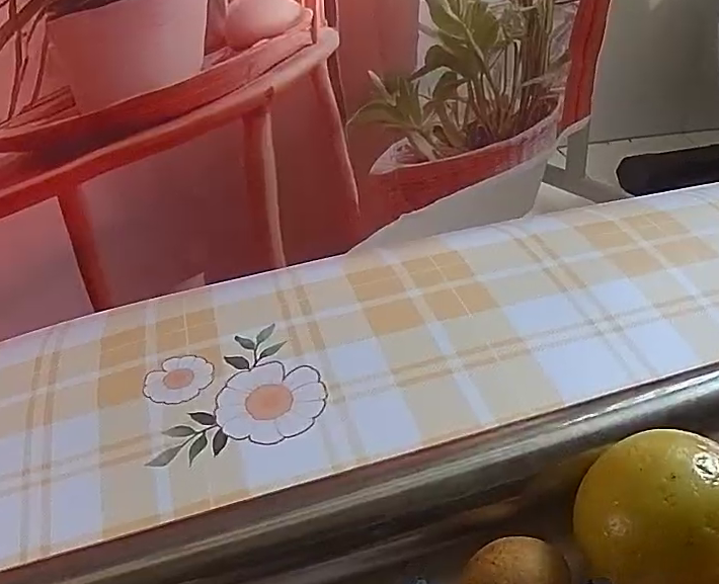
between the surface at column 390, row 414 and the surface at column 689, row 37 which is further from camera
the surface at column 689, row 37
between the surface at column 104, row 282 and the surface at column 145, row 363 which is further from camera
the surface at column 104, row 282
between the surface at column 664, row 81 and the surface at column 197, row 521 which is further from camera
the surface at column 664, row 81
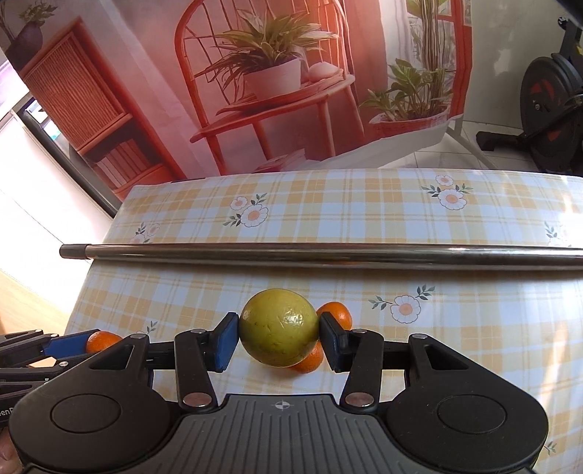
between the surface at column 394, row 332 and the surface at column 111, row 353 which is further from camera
the surface at column 394, row 332
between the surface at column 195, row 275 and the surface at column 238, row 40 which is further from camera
the surface at column 238, row 40
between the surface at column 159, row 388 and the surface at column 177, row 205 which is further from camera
the surface at column 177, row 205
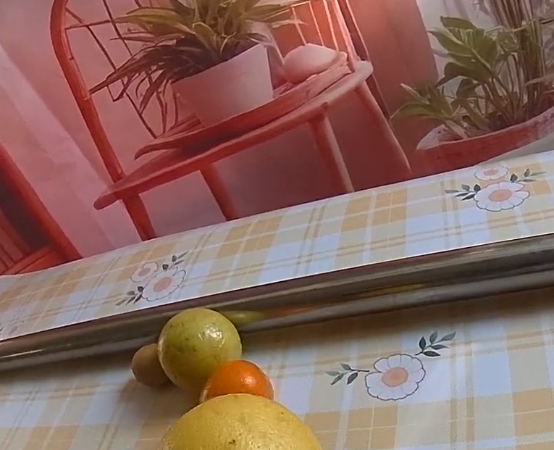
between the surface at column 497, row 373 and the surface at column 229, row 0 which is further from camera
the surface at column 229, row 0
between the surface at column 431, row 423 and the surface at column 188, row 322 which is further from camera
the surface at column 188, row 322
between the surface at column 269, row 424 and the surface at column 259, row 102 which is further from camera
the surface at column 259, row 102
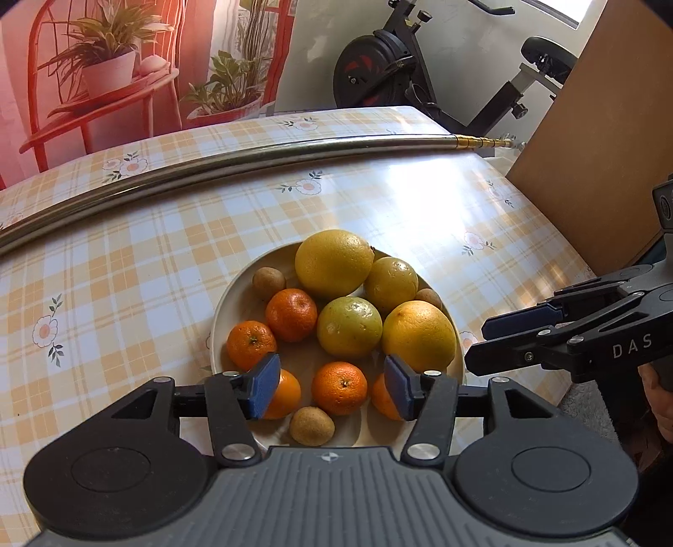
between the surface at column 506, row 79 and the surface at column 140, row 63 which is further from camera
the surface at column 506, row 79
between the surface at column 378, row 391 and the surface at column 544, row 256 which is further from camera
the surface at column 544, row 256
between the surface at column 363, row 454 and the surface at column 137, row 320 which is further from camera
the surface at column 137, row 320
